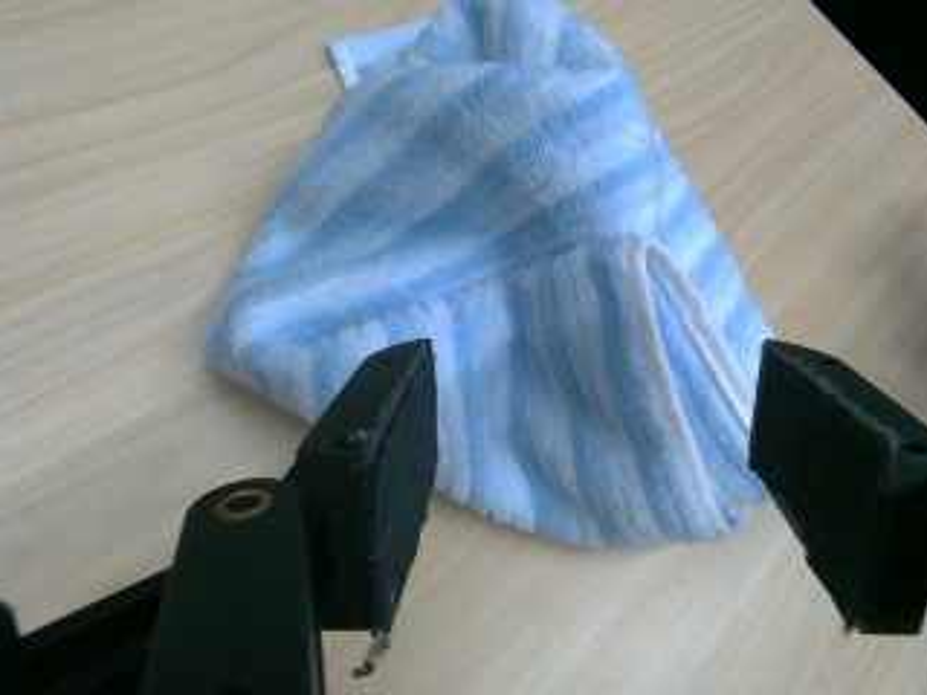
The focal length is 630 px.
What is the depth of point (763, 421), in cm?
9.9
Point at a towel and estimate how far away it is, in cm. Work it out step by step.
Pixel: (488, 224)
Opposite edges: (449, 492), (636, 81)
Size in the image = sqrt((636 - 449)^2 + (492 - 81)^2) = 452 px
Actual size: about 12.0 cm
Distance = focal length * actual size / size in the image = 630 * 12.0 / 452 = 16.7 cm
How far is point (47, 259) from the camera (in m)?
0.177
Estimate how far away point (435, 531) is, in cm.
18.7
